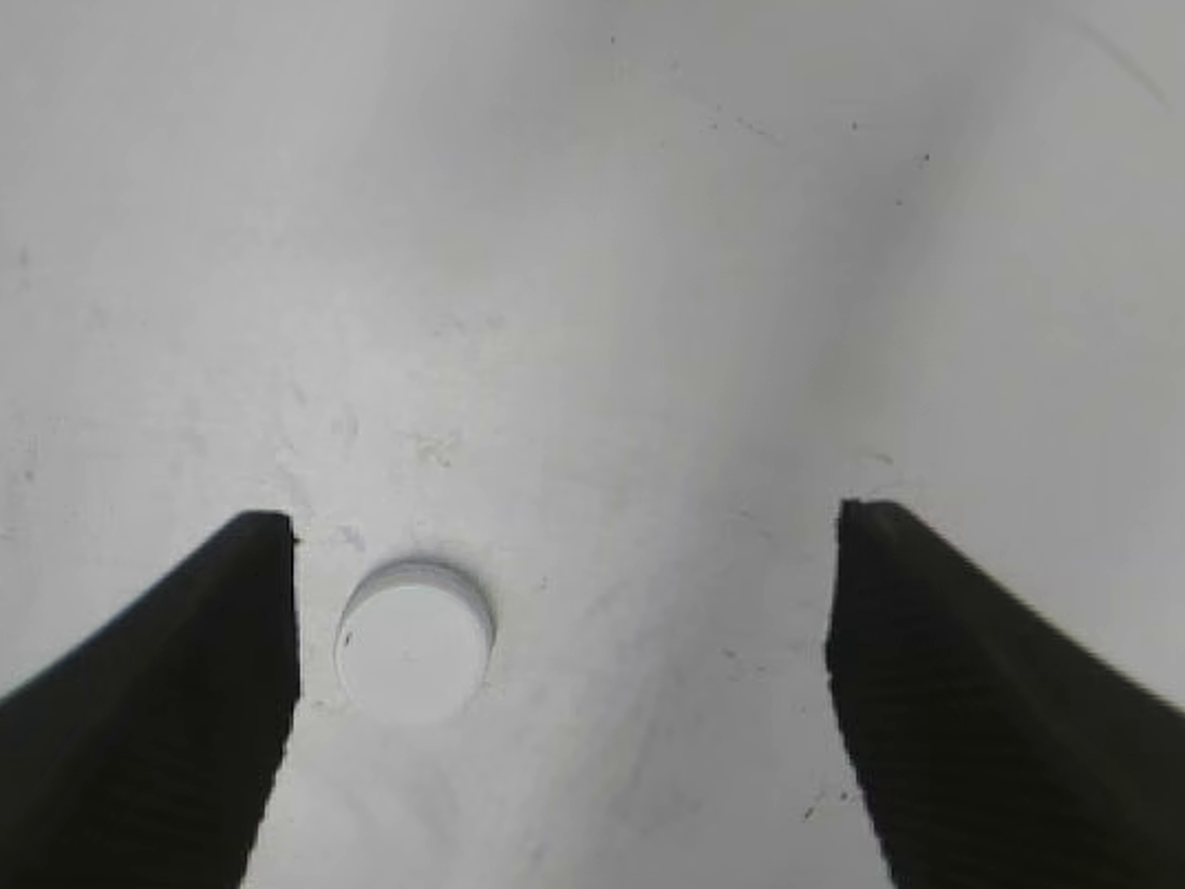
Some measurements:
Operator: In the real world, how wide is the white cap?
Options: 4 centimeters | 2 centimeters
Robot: 4 centimeters
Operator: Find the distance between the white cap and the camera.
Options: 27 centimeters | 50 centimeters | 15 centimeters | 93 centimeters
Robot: 27 centimeters
